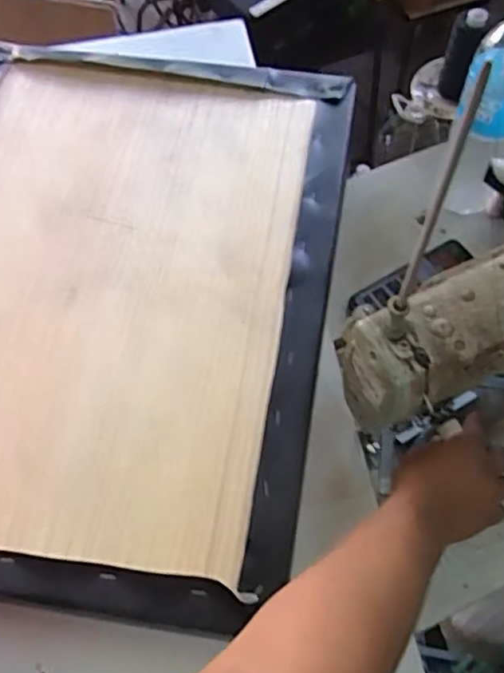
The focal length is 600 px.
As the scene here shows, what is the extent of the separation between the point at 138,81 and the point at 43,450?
46.4 centimetres

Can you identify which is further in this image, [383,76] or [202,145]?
[383,76]

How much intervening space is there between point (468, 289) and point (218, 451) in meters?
0.25

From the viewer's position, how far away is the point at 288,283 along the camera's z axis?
601 millimetres

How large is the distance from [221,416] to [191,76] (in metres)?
0.43

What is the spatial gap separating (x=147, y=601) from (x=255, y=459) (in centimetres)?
14.2

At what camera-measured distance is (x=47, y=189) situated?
26.41 inches

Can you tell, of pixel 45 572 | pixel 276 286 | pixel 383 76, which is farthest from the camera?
pixel 383 76

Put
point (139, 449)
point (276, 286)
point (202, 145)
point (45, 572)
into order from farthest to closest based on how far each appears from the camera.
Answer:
point (202, 145), point (276, 286), point (139, 449), point (45, 572)

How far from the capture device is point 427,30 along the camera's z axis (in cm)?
170.0

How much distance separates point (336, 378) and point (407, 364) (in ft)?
0.73

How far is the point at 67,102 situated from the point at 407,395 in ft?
1.77

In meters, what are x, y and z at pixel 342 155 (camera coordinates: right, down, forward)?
(0.100, -0.195, 0.676)

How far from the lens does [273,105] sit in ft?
2.37

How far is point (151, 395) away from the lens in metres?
0.54

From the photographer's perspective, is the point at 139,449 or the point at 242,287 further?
the point at 242,287

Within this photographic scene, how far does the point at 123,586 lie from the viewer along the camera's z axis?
0.47 meters

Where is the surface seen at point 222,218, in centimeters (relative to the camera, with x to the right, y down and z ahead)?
(-3.0, -12.0, 64.3)

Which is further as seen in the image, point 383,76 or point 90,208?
point 383,76

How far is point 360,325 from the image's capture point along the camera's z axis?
0.48 meters

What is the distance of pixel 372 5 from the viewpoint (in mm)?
1564

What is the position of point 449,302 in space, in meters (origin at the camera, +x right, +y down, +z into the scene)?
(0.158, -0.026, 0.483)

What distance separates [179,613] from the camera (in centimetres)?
45.4
